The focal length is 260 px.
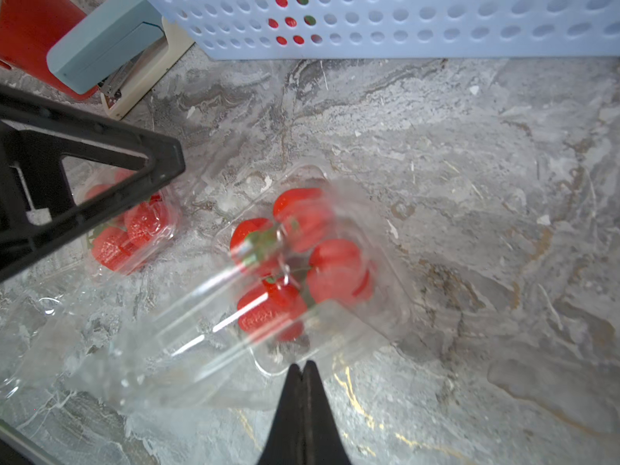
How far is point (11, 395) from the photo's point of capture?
290mm

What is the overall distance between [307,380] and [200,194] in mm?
200

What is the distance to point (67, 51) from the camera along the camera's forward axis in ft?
0.757

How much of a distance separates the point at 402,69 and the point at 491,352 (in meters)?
0.183

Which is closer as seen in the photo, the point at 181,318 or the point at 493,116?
the point at 493,116

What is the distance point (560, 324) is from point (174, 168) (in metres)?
0.211

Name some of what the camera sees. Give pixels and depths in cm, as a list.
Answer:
- grey-blue stapler (104, 44): 23.3 cm

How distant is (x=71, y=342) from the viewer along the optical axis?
26.9 cm

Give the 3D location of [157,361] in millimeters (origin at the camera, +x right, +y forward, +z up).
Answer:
(-135, 228, -106)

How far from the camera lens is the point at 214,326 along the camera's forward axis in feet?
0.701

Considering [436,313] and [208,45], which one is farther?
[208,45]

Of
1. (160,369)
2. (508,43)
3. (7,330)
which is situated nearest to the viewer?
(508,43)

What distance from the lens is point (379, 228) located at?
0.593 ft

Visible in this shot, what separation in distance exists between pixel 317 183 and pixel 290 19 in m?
0.110

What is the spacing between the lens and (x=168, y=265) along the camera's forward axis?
23.9 centimetres

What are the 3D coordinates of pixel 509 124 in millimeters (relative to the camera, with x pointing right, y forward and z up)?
(124, 164, 63)

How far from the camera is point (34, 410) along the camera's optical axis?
27.3cm

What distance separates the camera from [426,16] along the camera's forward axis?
15.2 cm
